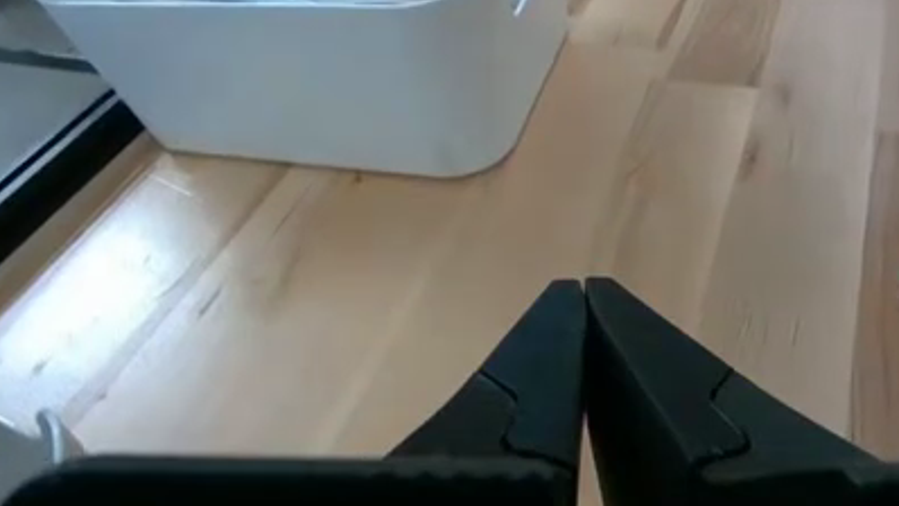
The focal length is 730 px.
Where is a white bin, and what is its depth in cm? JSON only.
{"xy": [353, 86], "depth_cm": 26.1}
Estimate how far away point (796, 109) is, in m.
0.283
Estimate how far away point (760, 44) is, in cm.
31.7
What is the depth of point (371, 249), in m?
0.268
